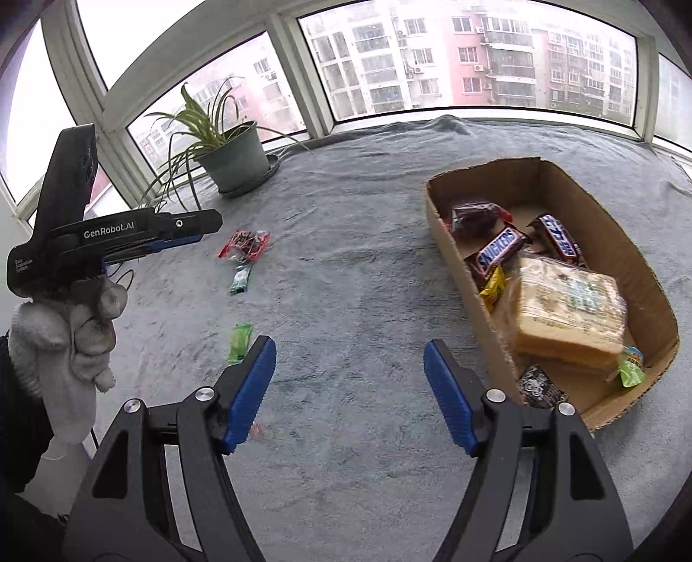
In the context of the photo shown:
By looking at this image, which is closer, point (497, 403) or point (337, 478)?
point (497, 403)

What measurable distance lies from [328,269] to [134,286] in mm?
447

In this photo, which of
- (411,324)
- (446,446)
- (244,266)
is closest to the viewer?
(446,446)

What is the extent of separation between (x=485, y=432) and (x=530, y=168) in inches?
11.95

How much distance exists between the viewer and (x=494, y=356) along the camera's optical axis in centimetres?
15.3

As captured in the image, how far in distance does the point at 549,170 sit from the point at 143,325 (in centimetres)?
61.5

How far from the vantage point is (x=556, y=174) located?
0.714ft

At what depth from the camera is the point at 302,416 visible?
0.654ft

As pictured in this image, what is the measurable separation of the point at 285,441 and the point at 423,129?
567mm

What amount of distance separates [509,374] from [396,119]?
1.822ft

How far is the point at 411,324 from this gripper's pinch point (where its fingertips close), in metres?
0.113

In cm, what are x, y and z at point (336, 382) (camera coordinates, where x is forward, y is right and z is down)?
(21.2, -0.9, 9.2)

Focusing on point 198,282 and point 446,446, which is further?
point 198,282

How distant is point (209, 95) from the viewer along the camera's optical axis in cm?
52.1

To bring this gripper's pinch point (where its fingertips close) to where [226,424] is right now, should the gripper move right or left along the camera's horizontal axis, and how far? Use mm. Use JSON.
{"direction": "left", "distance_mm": 35}

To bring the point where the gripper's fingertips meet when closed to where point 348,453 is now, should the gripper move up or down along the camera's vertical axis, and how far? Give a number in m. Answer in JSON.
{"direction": "down", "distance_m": 0.101}

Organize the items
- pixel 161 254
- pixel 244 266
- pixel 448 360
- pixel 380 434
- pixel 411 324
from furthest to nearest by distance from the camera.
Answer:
pixel 161 254, pixel 244 266, pixel 411 324, pixel 380 434, pixel 448 360

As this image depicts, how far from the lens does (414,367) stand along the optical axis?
0.664 ft

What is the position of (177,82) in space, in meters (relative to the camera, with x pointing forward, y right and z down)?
(0.467, -0.459, -0.513)

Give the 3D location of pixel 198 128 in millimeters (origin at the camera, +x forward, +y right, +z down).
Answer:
(409, -293, -286)

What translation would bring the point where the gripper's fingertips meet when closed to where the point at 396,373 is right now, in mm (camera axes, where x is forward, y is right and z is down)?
(74, 39, 45)

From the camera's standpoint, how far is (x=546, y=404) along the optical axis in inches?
5.23

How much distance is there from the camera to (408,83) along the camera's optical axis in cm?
46.0

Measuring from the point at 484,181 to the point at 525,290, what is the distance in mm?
145

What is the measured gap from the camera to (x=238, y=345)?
0.857ft

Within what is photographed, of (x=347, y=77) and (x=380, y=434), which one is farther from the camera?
(x=347, y=77)

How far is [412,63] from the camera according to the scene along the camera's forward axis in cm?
42.2
